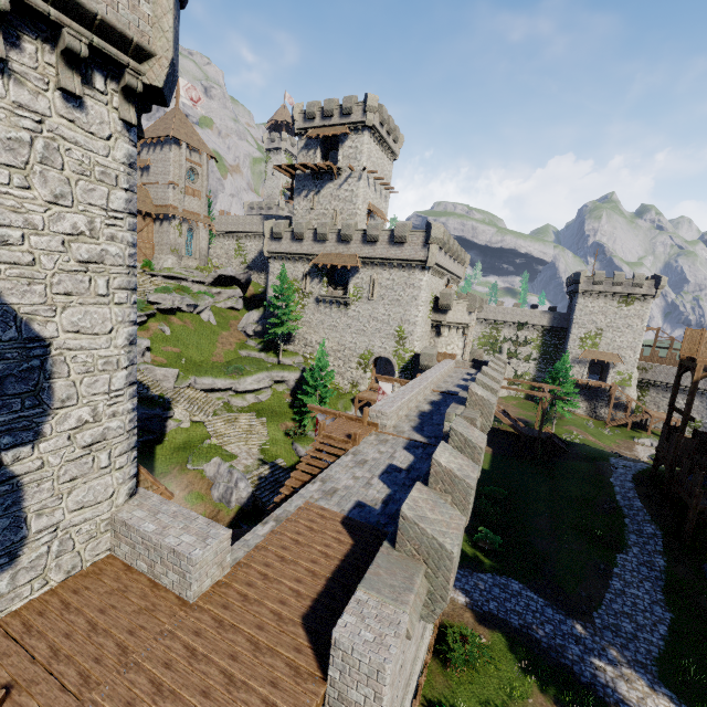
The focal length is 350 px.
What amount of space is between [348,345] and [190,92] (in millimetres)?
40993

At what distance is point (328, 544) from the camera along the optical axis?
8953mm

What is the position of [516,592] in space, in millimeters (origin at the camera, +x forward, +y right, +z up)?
(20891, 9629, -14134)

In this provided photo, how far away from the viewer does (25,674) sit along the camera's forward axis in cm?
546

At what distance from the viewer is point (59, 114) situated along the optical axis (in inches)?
231

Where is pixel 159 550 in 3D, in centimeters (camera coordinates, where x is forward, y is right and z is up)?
(719, -394, -401)

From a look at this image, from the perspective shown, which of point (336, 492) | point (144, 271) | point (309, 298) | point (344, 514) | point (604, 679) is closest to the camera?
point (344, 514)

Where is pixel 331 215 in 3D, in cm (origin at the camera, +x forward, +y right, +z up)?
(4484, -273, 1745)

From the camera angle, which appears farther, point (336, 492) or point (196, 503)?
point (196, 503)

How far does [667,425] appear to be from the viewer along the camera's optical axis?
29297mm

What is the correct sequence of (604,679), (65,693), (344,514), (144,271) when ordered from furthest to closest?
(144,271)
(604,679)
(344,514)
(65,693)

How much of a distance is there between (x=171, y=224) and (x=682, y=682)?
5742 cm

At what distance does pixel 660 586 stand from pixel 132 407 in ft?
98.0

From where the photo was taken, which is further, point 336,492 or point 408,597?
point 336,492

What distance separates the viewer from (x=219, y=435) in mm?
29234

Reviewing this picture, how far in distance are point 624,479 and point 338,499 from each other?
3190cm

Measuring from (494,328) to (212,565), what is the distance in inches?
2600

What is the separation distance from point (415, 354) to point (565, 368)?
72.0 feet

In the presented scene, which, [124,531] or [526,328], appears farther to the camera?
[526,328]

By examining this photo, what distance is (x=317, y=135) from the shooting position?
43812 mm

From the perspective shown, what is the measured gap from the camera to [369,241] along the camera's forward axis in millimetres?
36750

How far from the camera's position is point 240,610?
6.89 metres

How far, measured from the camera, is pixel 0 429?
5.85 meters
